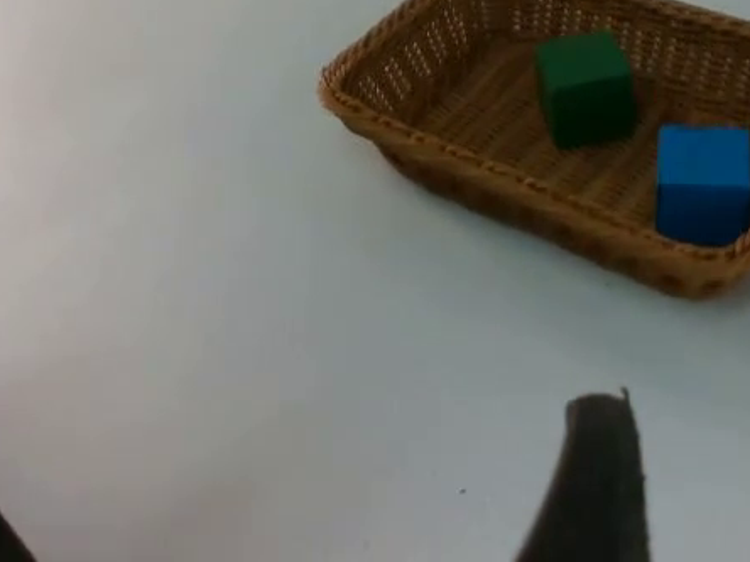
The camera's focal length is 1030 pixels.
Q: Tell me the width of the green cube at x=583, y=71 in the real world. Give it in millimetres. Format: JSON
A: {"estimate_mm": 55}
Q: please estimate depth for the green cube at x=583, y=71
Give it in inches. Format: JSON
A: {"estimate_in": 24}
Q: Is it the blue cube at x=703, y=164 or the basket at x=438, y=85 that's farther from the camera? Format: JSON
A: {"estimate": "basket"}
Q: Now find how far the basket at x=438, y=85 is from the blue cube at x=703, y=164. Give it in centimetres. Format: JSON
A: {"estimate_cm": 22}
